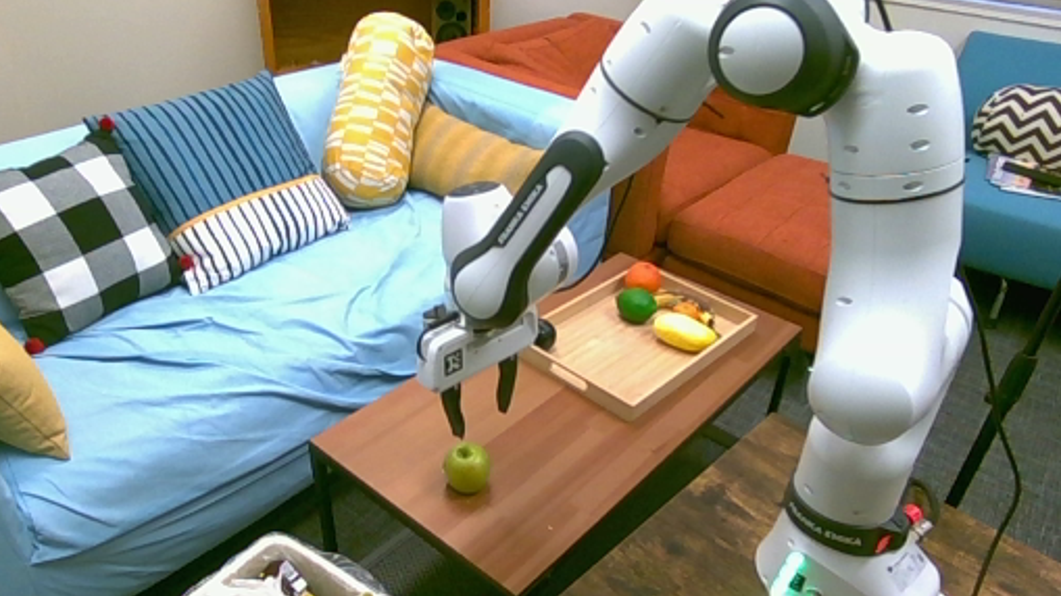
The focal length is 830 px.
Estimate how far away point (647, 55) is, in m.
0.776
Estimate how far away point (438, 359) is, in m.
1.060
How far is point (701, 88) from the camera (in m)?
0.791
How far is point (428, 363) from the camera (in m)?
1.065
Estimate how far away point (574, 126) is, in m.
0.833
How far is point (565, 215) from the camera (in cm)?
85.2
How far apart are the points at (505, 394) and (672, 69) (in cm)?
55.5
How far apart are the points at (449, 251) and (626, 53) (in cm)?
34.4
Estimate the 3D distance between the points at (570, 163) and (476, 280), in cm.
17.0
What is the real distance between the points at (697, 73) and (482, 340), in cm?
46.2
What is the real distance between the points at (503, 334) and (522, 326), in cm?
3.7
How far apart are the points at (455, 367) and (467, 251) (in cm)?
21.0
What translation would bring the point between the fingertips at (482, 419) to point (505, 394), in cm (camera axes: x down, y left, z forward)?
-3.6, -3.3, 0.5
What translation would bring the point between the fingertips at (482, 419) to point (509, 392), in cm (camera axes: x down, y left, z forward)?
-3.9, -3.9, 0.5
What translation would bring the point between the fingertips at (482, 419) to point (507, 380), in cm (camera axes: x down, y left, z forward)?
-5.7, -3.6, -0.8
